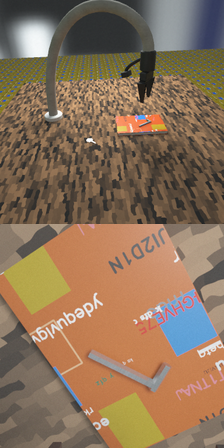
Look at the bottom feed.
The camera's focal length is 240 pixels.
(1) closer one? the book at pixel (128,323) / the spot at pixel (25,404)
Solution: The book at pixel (128,323)
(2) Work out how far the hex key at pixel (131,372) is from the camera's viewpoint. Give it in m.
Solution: Around 0.226 meters
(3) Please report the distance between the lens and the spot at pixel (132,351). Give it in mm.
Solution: Around 228 millimeters
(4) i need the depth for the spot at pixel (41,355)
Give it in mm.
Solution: Around 254 millimeters
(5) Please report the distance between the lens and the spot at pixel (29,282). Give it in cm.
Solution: Around 21.8 centimeters
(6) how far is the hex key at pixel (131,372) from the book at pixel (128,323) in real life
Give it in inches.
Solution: Around 1.8 inches
